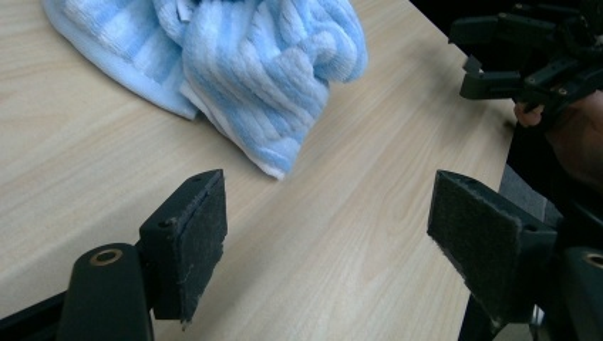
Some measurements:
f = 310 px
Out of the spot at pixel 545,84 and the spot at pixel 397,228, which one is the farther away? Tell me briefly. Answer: It would be the spot at pixel 545,84.
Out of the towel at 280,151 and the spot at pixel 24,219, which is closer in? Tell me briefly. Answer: It looks like the spot at pixel 24,219 is nearer.
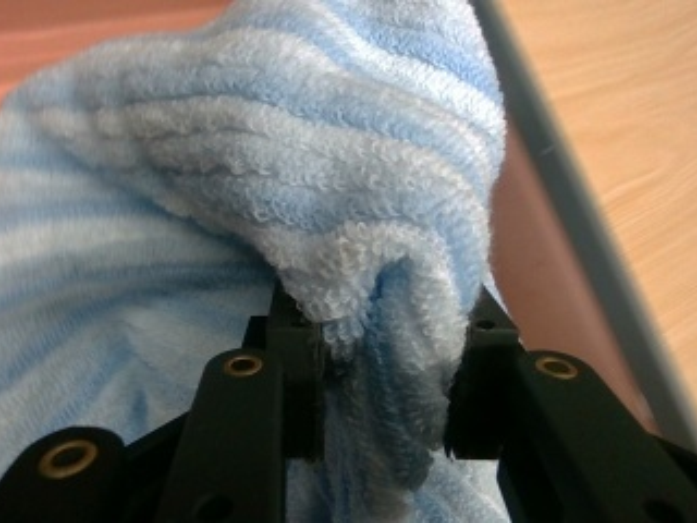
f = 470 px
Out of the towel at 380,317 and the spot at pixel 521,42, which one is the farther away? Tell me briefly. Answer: It would be the spot at pixel 521,42.
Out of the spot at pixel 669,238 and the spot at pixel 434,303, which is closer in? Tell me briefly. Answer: It looks like the spot at pixel 434,303 is nearer.
